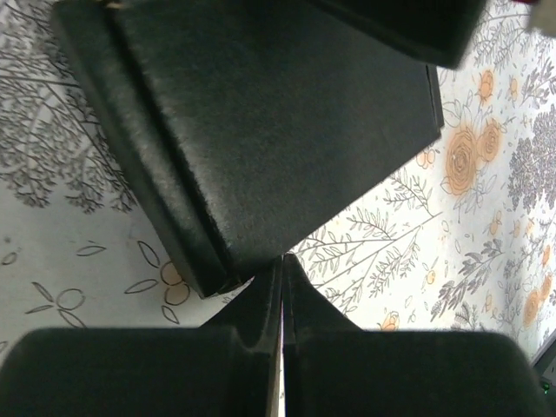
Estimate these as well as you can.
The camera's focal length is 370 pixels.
point (x=430, y=205) camera range = 22.0 cm.
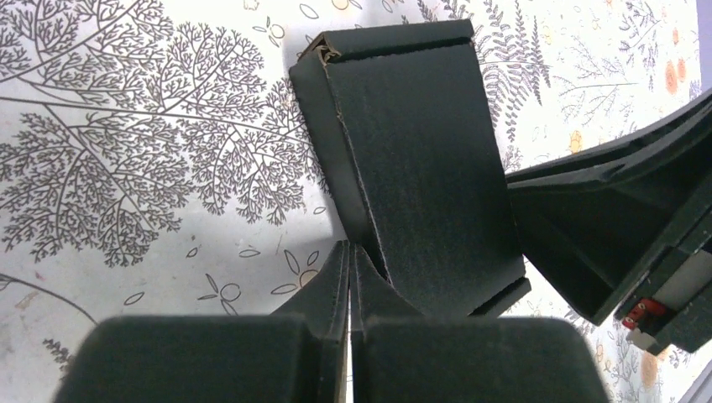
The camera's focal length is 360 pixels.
point (x=200, y=240) camera range = 12.2 cm.
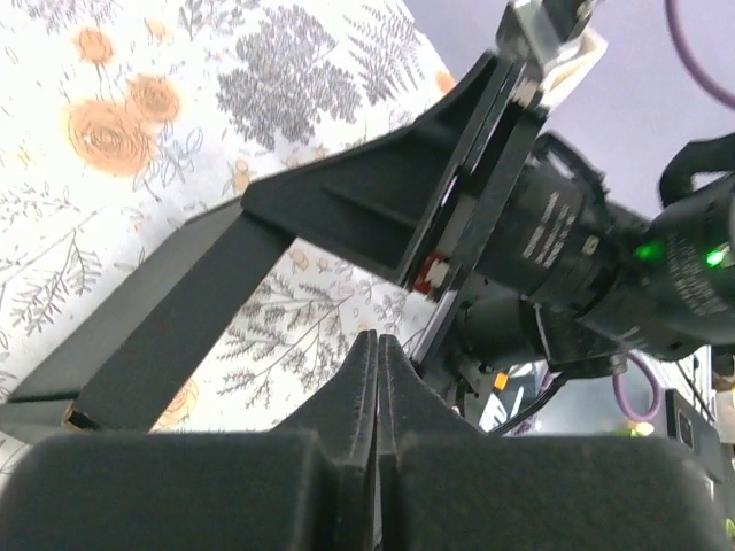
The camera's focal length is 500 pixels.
point (x=602, y=355) camera range = 30.7 cm.
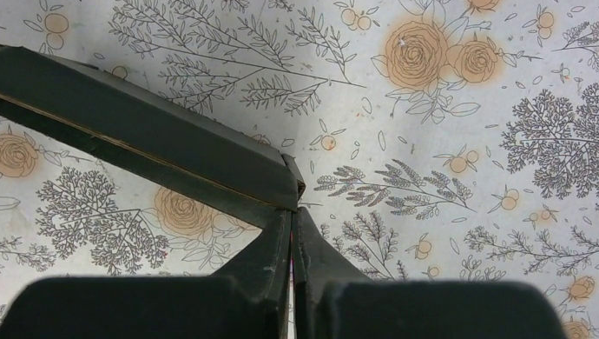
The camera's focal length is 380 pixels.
point (x=286, y=249) camera range = 10.3 cm.
